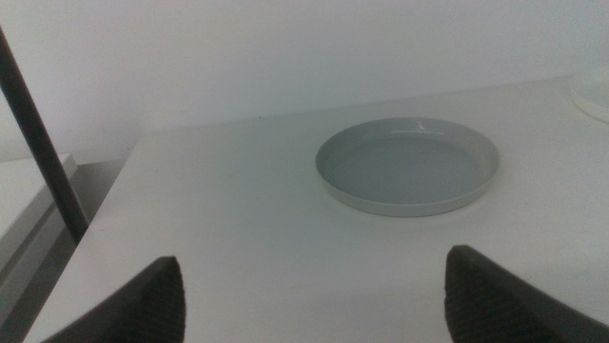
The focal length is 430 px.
sideways offset of the grey-blue bowl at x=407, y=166 from fingertips: right: 11.1 centimetres
claw tip to the dark pole distance: 37.0 centimetres
